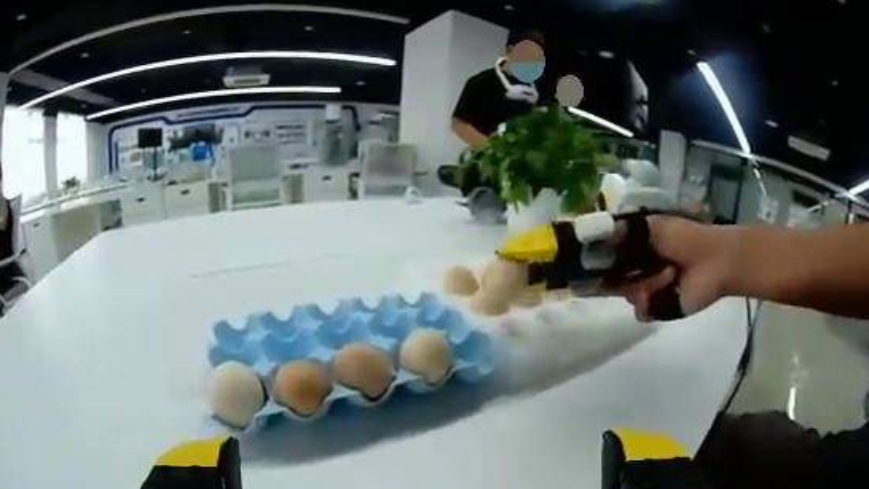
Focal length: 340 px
**If the potted plant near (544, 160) gets picked up only if it is not closer to the camera than the brown egg near (428, 355), does the potted plant get picked up?**
Yes

**If an ultrasonic sensor beside the lens pinged both, which echo would return first: the potted plant or the brown egg near (428, 355)?**
The brown egg

**Zoomed in at the top of this image and scrolling down, which of the potted plant or the brown egg near (428, 355) comes into view first?**
The potted plant

